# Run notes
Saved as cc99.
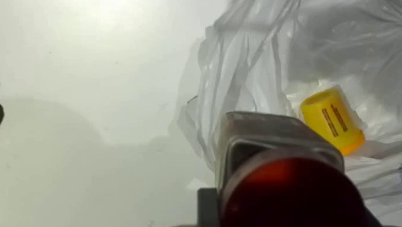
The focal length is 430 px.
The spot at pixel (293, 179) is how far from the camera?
Around 0.134 meters.
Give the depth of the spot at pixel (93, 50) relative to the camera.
Around 0.439 meters.
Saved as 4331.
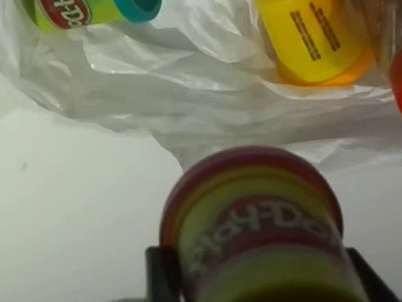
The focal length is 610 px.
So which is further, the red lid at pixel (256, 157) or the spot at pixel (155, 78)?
The spot at pixel (155, 78).
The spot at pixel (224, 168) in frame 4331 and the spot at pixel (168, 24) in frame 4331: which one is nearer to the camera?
The spot at pixel (224, 168) in frame 4331.
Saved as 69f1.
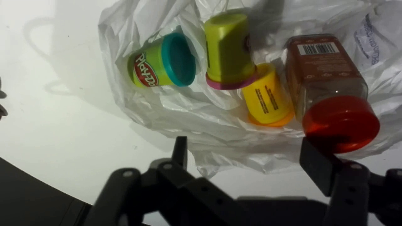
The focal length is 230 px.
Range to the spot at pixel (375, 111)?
Around 0.238 meters.
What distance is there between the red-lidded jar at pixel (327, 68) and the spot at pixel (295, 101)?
Around 0.034 meters.
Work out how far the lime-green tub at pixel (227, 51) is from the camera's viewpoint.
Around 0.190 meters.
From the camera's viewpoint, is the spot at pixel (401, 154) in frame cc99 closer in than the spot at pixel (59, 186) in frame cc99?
Yes.
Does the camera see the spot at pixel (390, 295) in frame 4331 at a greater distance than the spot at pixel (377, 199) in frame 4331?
No.
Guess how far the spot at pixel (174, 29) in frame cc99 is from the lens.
Around 0.429 meters.
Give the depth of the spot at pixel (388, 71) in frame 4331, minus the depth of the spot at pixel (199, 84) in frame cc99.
-0.185 meters.
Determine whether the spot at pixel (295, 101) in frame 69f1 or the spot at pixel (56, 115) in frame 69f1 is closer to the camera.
The spot at pixel (295, 101) in frame 69f1.
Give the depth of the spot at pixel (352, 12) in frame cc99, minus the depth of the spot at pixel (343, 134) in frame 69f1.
0.261 meters.
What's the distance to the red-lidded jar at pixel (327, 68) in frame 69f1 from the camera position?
Around 0.174 meters.
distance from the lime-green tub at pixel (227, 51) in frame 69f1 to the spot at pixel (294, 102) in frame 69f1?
Around 0.070 meters.
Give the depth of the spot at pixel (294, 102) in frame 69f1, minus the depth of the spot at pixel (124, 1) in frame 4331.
-0.082 meters.
